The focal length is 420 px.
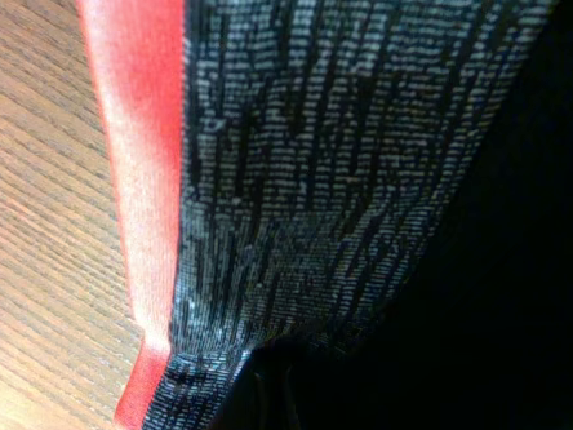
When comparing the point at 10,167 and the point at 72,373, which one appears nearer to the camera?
the point at 10,167

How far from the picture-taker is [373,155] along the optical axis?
0.075 meters

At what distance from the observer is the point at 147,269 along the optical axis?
98 mm

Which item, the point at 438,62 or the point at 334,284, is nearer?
the point at 438,62

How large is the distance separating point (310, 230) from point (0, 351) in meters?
0.124

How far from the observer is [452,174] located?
0.256 feet

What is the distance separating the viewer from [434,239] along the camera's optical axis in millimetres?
85

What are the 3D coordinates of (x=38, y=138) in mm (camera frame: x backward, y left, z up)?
(-97, 59, 18)

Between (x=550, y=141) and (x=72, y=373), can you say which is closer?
(x=550, y=141)

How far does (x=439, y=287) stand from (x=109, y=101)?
0.080 m

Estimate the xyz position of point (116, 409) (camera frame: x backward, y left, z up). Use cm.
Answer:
(-13.6, 5.6, -6.5)

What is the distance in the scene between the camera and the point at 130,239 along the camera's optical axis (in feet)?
0.328

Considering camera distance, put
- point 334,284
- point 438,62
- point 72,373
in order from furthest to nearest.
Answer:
point 72,373, point 334,284, point 438,62

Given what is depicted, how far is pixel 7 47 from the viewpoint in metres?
0.089

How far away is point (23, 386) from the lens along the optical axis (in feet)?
0.472

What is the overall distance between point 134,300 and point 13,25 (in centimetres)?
6.9

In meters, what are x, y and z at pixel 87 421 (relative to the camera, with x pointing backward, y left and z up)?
(-0.143, 0.070, -0.072)

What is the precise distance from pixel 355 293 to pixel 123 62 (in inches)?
2.57

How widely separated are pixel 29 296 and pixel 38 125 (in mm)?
56

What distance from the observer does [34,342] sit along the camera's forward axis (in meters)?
0.131

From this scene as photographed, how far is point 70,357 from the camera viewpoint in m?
0.130

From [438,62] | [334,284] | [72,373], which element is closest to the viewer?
[438,62]
